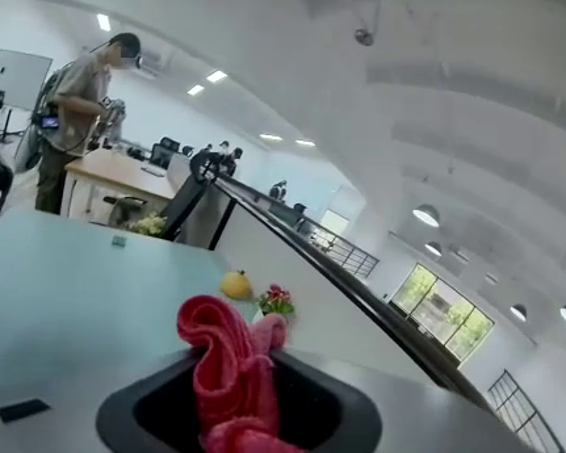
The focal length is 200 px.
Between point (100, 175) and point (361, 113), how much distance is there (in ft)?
13.091

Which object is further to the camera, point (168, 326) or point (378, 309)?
point (378, 309)

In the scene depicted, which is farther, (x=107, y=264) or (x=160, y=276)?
(x=160, y=276)

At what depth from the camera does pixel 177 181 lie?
158.4cm

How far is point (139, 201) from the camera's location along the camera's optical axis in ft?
3.514

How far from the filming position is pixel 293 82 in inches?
97.72

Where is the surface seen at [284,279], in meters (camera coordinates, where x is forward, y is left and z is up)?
(0.582, -0.006, -0.157)

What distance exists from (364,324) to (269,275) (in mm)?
322

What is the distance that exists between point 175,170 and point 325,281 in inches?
74.40

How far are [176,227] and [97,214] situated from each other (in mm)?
1666

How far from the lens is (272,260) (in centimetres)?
63.7

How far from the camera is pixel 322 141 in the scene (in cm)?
332.6

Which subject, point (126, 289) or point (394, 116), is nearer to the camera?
point (126, 289)

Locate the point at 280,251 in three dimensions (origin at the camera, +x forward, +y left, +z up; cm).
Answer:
(62.7, 0.7, -7.9)

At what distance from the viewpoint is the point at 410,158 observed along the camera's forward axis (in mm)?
4350

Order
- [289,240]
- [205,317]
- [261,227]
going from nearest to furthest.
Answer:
[205,317], [289,240], [261,227]

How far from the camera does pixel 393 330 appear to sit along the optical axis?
1.223 feet

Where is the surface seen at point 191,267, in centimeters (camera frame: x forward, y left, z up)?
(61.9, 31.3, -13.8)

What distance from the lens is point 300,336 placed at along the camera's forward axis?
47.6 cm

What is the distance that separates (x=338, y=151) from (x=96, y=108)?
11.832ft

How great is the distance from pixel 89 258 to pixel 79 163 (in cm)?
110.5

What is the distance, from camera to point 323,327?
0.450 m

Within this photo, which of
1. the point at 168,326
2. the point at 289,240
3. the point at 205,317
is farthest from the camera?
the point at 289,240
